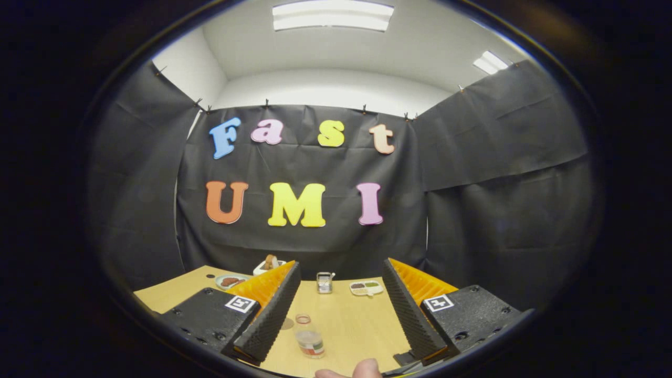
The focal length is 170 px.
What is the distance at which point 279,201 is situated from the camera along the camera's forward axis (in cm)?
99.9

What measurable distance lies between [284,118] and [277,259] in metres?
1.171

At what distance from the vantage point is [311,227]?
982 mm

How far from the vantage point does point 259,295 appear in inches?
3.34

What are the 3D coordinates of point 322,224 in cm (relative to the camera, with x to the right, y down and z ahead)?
(-11.2, 19.7, 99.6)

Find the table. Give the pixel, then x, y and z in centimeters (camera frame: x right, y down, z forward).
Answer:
[346, 321], at (2.0, 51.3, 45.6)

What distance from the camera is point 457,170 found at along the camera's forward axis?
869mm

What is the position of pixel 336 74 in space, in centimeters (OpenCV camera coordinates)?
(-5.3, -167.4, 157.4)

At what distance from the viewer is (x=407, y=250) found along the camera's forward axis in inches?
40.35

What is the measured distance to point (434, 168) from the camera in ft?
3.462

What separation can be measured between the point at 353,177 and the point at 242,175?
744 millimetres

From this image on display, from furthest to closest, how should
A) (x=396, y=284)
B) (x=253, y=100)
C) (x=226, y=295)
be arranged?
1. (x=253, y=100)
2. (x=396, y=284)
3. (x=226, y=295)

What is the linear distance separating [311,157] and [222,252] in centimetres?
94.0

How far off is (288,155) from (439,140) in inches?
41.68

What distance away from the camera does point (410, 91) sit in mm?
1600

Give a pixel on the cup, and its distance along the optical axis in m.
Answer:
(303, 318), 0.451 m

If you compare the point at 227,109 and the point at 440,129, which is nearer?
the point at 440,129

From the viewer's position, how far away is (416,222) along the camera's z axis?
1070 millimetres

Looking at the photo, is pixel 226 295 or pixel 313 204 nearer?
pixel 226 295
